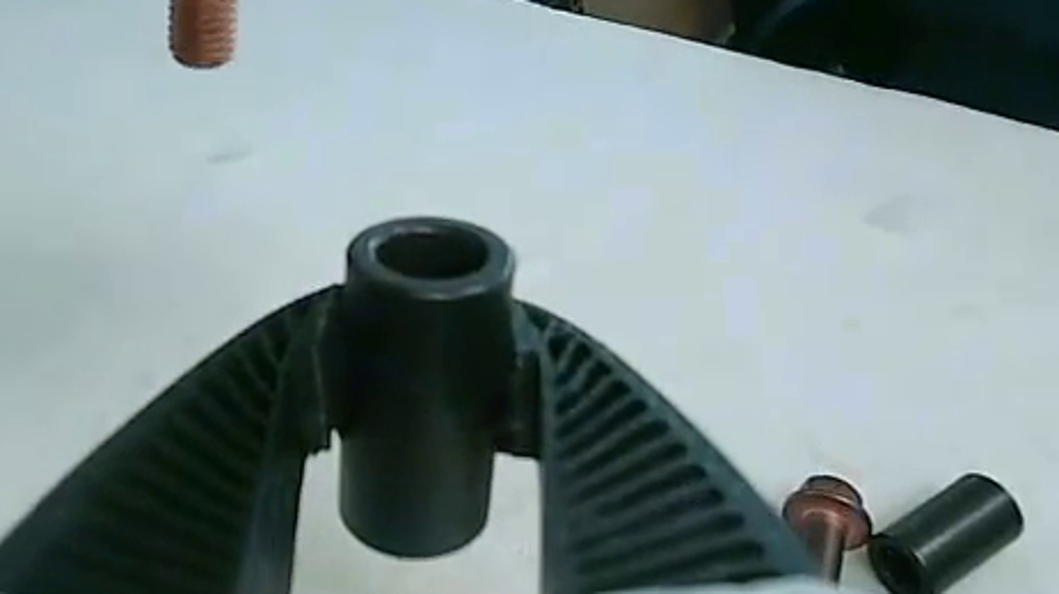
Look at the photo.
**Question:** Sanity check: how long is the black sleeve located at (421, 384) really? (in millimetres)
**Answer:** 42 millimetres.

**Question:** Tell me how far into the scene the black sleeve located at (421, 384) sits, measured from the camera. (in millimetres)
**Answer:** Close to 119 millimetres.

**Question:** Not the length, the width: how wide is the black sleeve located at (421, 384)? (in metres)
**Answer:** The black sleeve located at (421, 384): about 0.02 metres.

